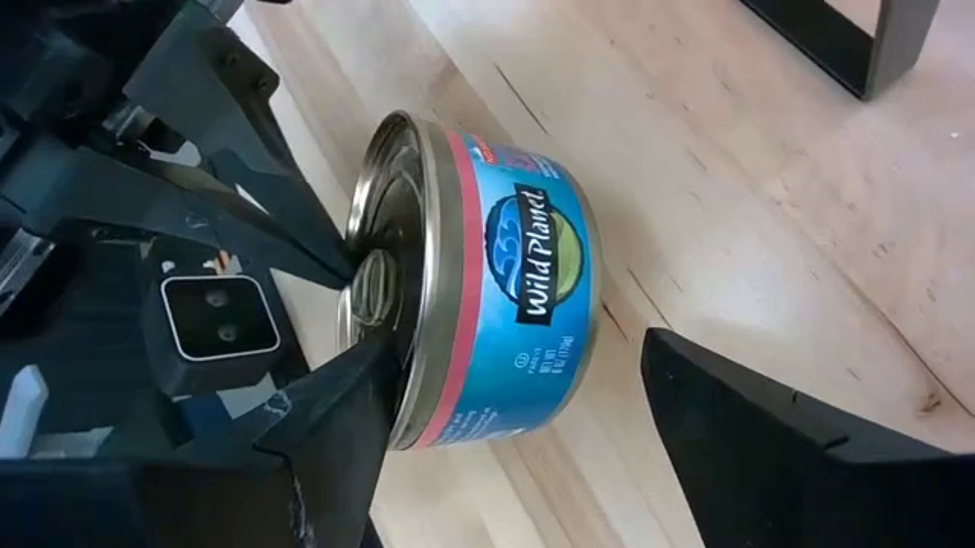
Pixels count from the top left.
<question>Please give the horizontal and the vertical move that line up the jaws with the tin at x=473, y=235. (Unit: cm)</question>
<answer>left: 1.3 centimeters and up: 2.7 centimeters</answer>
